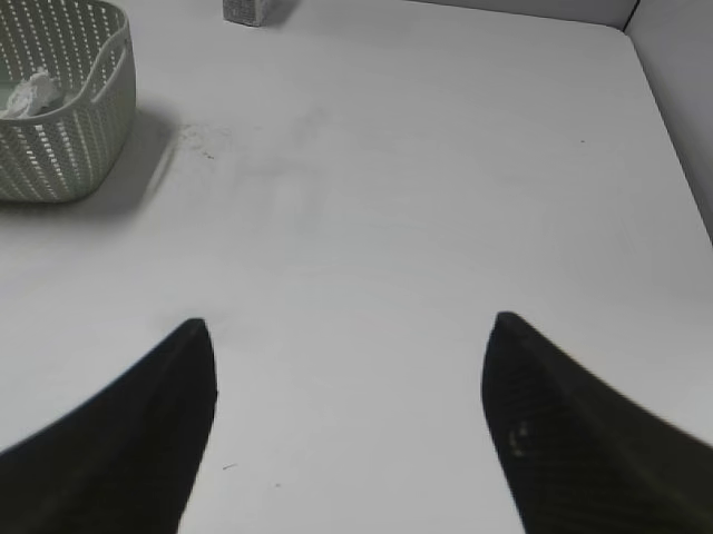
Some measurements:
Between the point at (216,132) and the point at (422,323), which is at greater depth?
The point at (216,132)
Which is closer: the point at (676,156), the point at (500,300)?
The point at (500,300)
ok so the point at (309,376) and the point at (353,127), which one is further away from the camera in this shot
The point at (353,127)
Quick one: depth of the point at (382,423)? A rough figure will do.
12 inches
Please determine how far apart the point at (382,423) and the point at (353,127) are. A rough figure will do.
10 inches
